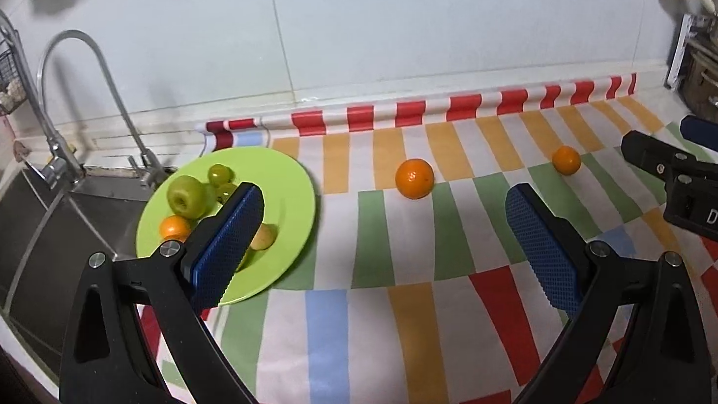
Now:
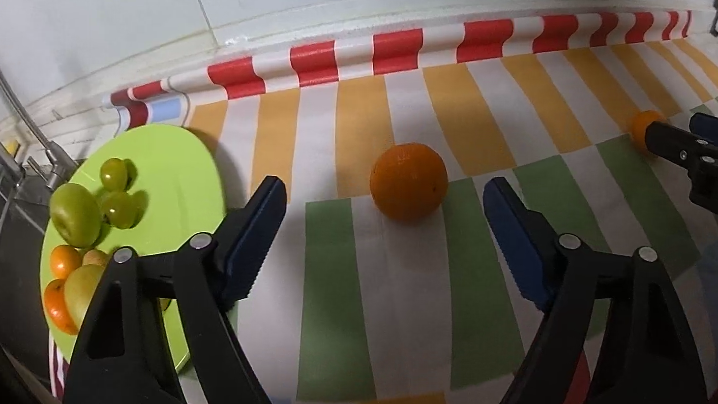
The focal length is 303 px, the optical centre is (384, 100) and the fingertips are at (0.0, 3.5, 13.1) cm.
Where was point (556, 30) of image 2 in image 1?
[516, 99]
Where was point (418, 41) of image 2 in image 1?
[422, 108]
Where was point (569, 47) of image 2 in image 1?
[523, 110]
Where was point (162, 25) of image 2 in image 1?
[256, 82]
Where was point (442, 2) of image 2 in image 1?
[438, 84]
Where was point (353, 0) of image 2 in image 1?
[386, 81]
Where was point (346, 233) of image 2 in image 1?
[380, 205]
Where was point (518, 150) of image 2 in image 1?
[477, 169]
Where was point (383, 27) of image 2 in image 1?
[402, 98]
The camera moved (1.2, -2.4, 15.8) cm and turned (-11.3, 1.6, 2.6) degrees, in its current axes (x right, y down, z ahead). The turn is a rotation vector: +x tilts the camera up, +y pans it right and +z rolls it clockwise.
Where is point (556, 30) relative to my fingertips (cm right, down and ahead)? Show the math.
Match in image 1: (516, 99)
Lens distortion: too large to triangulate
Depth by eye ≈ 23.4 cm
Right of the camera ≈ 15.4 cm
Down from the camera ≈ -6.3 cm
Offset = (right, down, depth) − fingertips = (15.4, -6.3, 23.4) − (0.0, 3.5, 13.1) = (15.4, -9.8, 10.3) cm
Is that point where the fingertips would close? no
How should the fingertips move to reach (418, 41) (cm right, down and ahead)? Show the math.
Match in image 1: (422, 108)
Lens distortion: small
Without the rotation = (422, 108) rotated by (11.3, -1.6, -2.6) degrees = (413, 46)
Parallax in x = 413 − 418 = -5 px, too small to triangulate
Depth by eye ≈ 22.9 cm
Right of the camera = (x − centre x) × depth / focal length = (418 − 384) × 22.9 / 303 = 2.6 cm
Down from the camera = (y − centre y) × depth / focal length = (41 − 100) × 22.9 / 303 = -4.5 cm
Offset = (right, down, depth) − fingertips = (2.6, -4.5, 22.9) − (0.0, 3.5, 13.1) = (2.6, -8.0, 9.8) cm
Is that point where the fingertips would close? no
